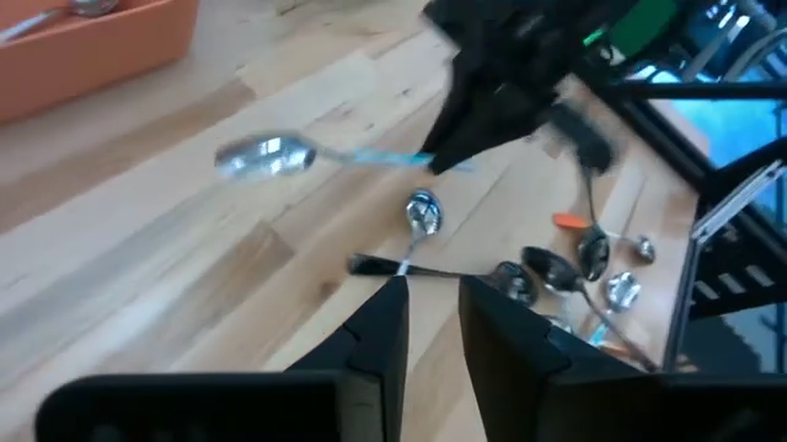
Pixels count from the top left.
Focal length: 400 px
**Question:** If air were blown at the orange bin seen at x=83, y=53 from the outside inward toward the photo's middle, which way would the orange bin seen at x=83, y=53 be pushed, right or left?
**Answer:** Right

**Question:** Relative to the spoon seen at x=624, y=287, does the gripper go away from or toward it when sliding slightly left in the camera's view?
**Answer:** Away from

